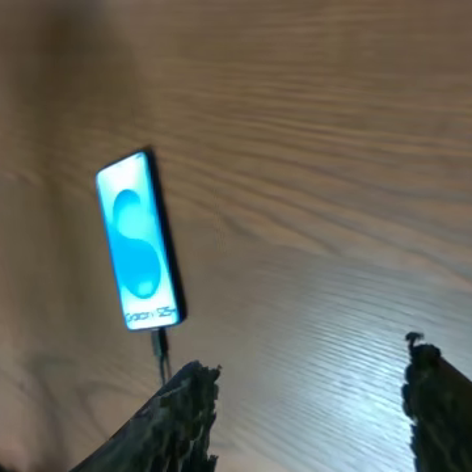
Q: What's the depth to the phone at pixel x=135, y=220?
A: About 15.1 inches.
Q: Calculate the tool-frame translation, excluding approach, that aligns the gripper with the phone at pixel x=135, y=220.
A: Left 5.7 inches; down 3.0 inches.
